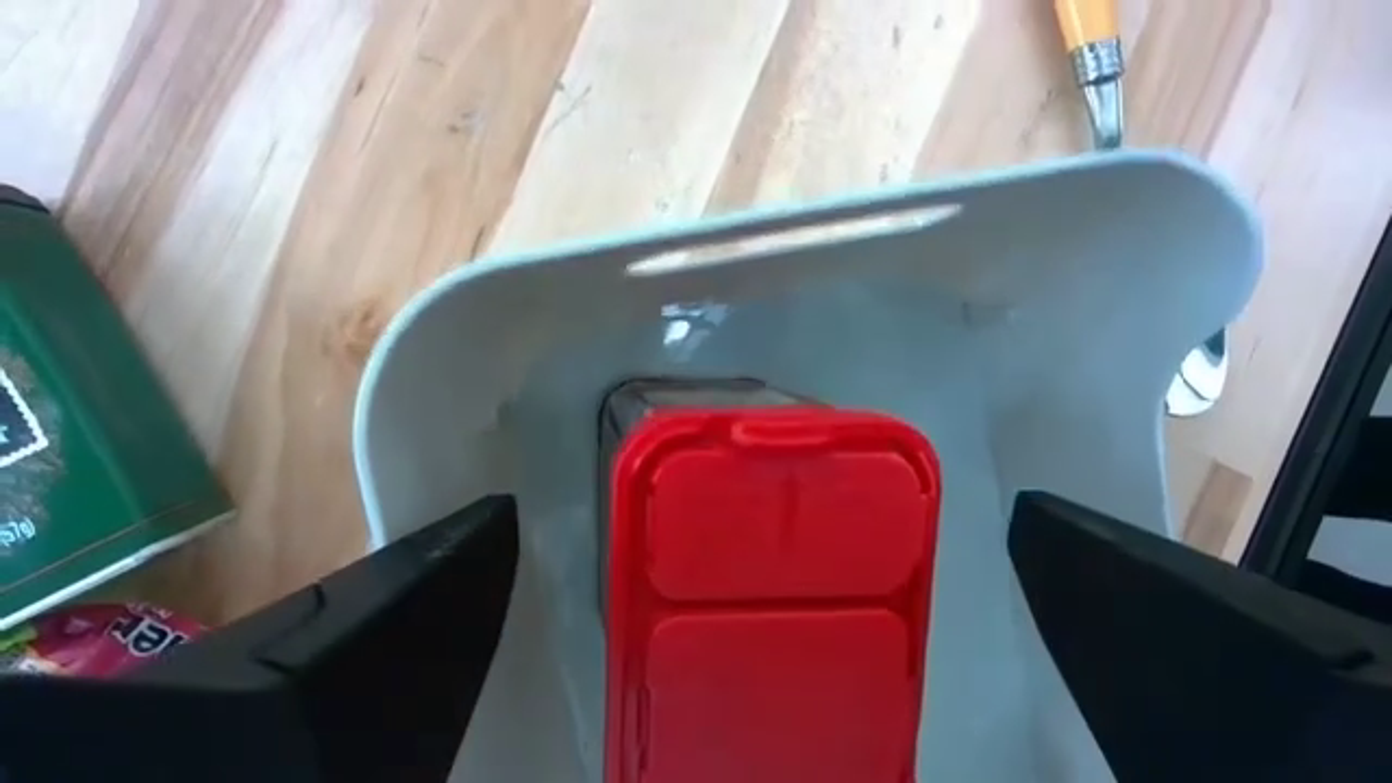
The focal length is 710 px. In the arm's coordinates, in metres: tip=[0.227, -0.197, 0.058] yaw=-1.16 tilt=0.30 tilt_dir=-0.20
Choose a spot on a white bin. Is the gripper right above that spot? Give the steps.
White bin: at (988, 305)
Going straight down, the gripper lands at: (766, 521)
Error right in the image ≈ 0.077 m
Error up in the image ≈ 0.035 m
Image right, in the arm's axes = (cos(yaw), sin(yaw)) = (cos(-1.16), sin(-1.16)) = (0.399, -0.917)
Image up, in the arm's axes = (-sin(yaw), cos(yaw)) = (0.917, 0.399)
Move = error right · image right + error up · image up = 0.077 · (0.399, -0.917) + 0.035 · (0.917, 0.399) = (0.063, -0.057) m
Goal = tip + move = (0.227, -0.197) + (0.063, -0.057) = (0.290, -0.254) m
Distance to move = √(0.063² + (-0.057)²) = 0.085 m
Lined up (within 0.02 m)? 0.085 ≥ 0.02, so no
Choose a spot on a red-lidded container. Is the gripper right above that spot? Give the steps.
Red-lidded container: at (775, 499)
Going straight down, the gripper lands at: (766, 521)
Error right in the image ≈ -0.002 m
Error up in the image ≈ 0.007 m
Image right, in the arm's axes = (cos(yaw), sin(yaw)) = (cos(-1.16), sin(-1.16)) = (0.399, -0.917)
Image up, in the arm's axes = (-sin(yaw), cos(yaw)) = (0.917, 0.399)
Move = error right · image right + error up · image up = -0.002 · (0.399, -0.917) + 0.007 · (0.917, 0.399) = (0.006, 0.005) m
Goal = tip + move = (0.227, -0.197) + (0.006, 0.005) = (0.233, -0.192) m
Distance to move = √(0.006² + 0.005²) = 0.008 m
Lined up (within 0.02 m)? 0.008 < 0.02, so yes
